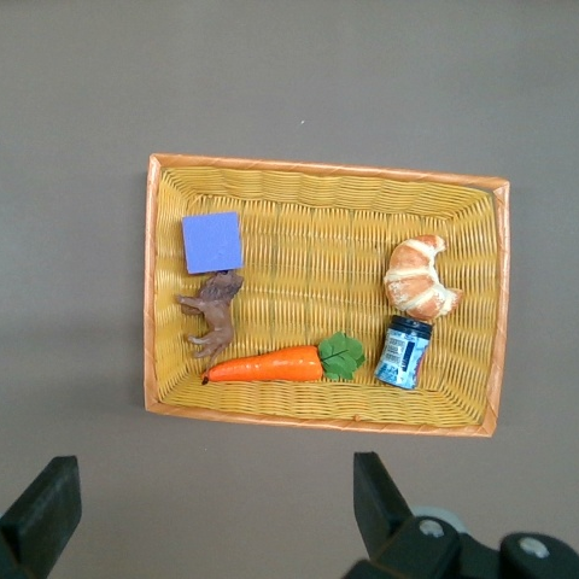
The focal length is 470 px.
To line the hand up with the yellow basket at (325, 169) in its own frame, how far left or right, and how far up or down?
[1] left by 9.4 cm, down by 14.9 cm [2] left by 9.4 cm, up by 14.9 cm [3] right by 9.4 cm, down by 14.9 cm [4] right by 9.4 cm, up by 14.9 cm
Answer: [4]
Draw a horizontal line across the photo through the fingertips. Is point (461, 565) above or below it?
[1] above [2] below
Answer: [2]
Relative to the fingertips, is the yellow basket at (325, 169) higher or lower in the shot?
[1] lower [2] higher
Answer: [2]
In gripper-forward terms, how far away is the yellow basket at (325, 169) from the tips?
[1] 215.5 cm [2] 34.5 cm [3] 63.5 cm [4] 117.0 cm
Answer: [2]
